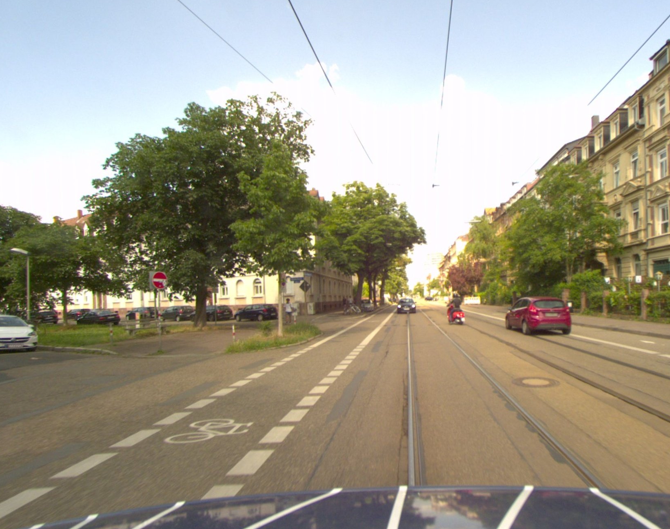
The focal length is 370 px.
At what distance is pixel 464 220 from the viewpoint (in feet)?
116

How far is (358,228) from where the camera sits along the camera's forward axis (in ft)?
121

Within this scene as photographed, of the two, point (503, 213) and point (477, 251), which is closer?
point (477, 251)

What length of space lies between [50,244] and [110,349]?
42.2 ft

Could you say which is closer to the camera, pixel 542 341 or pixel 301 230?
pixel 542 341

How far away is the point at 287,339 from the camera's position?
1479 cm

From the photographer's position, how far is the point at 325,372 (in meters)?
8.44

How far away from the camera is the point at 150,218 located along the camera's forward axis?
20.8 m

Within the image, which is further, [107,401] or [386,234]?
[386,234]

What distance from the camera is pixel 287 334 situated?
17.2 m

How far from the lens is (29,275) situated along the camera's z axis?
25.9 metres

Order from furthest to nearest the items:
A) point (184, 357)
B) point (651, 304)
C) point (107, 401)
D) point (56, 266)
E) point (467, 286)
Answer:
point (467, 286) > point (56, 266) > point (651, 304) > point (184, 357) > point (107, 401)

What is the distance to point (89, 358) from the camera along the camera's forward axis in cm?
1437

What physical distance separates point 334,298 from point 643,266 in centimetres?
3158

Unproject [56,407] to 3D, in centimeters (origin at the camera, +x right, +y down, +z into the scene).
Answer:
(-485, 260, 751)

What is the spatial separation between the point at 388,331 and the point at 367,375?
9.68 m

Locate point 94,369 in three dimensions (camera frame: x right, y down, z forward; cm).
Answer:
(-651, 300, 1164)

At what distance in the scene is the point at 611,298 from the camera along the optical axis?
17.7 meters

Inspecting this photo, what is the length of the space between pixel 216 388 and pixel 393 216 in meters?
25.7

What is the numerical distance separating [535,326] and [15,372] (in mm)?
15301

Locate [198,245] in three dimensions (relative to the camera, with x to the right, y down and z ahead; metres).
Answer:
(-6.94, -0.88, 21.80)

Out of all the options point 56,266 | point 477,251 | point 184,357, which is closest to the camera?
point 184,357

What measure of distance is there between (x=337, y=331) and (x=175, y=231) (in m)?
10.5
